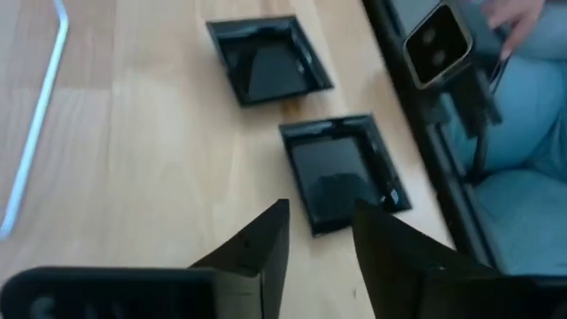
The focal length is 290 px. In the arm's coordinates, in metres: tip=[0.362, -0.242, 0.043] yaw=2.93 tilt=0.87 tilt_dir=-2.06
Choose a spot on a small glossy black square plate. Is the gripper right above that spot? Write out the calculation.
Small glossy black square plate: pixel (275, 69)
Where the gripper would land: (278, 239)
Gap right in the picture: about -0.007 m
Gap up in the picture: about 0.104 m
Picture right, in the arm's axes = (cos(yaw), sin(yaw)) = (cos(2.93), sin(2.93)) = (-0.978, 0.210)
Picture up, in the arm's axes = (-sin(yaw), cos(yaw)) = (-0.210, -0.978)
Move = gap right * picture right + gap up * picture up = -0.007 * (-0.978, 0.210) + 0.104 * (-0.210, -0.978) = (-0.015, -0.103) m
New position = tip + move = (0.362, -0.242) + (-0.015, -0.103) = (0.347, -0.345) m
Length of the move = sqrt((-0.015)^2 + (-0.103)^2) = 0.104 m
Lined up (within 0.02 m)? 0.104 >= 0.02, so no
